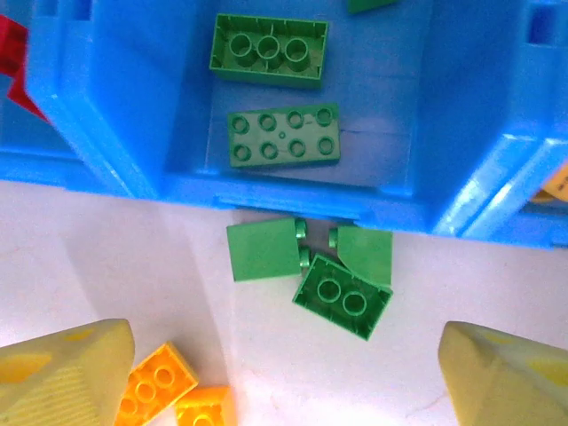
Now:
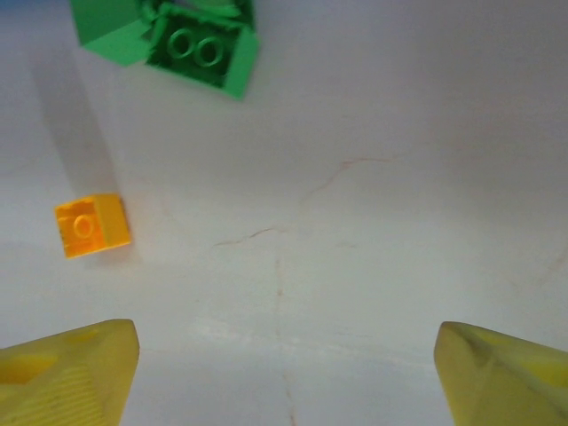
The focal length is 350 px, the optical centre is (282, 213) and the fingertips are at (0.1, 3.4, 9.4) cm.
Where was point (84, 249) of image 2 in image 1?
out of view
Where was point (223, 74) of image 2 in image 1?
[366, 326]
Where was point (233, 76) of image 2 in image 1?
[373, 327]
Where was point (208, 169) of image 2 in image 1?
[322, 377]
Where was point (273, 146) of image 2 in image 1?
[386, 371]
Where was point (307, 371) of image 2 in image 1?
out of view
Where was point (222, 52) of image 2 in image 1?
[366, 307]
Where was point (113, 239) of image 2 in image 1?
out of view
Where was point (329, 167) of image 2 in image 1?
[434, 391]
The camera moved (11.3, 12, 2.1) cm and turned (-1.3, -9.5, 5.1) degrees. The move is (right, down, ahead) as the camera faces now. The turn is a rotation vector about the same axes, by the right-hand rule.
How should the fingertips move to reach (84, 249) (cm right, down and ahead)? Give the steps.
Same point in image 1: out of view, so can't triangulate
Estimated depth ≈ 19.8 cm
Right of the camera = (x − centre x) × depth ÷ focal length = (84 − 282) × 19.8 ÷ 350 = -11.2 cm
Down from the camera = (y − centre y) × depth ÷ focal length = (249 − 213) × 19.8 ÷ 350 = 2.0 cm
Offset = (right, down, depth) − fingertips = (-11.2, 2.0, 19.8) − (0.1, 3.4, 9.4) = (-11.3, -1.4, 10.4) cm
Would the fingertips close on that exact spot? no
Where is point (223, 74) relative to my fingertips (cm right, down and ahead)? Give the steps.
Same point in image 1: (366, 326)
Lens distortion: small
With the camera's turn undone = (366, 326) rotated by (1.3, 9.5, -5.1) degrees = (440, 313)
Disparity in y = 313 − 74 = 239 px
Pixels from centre = 313 − 213 = 100 px
Depth = (focal length × move down − pixels from centre × move ahead) ÷ disparity = (350 × 12 − 100 × 2.1) ÷ 239 = (4200 − 210) ÷ 239 = 3990 ÷ 239 = 16.7 cm
Right of the camera = (x − centre x) × depth ÷ focal length = (223 − 282) × 16.7 ÷ 350 = -2.8 cm
Down from the camera = (y − centre y) × depth ÷ focal length = (74 − 213) × 16.7 ÷ 350 = -6.6 cm
Offset = (right, down, depth) − fingertips = (-2.8, -6.6, 16.7) − (0.1, 3.4, 9.4) = (-2.9, -10.0, 7.3) cm
Would the fingertips close on that exact spot? no
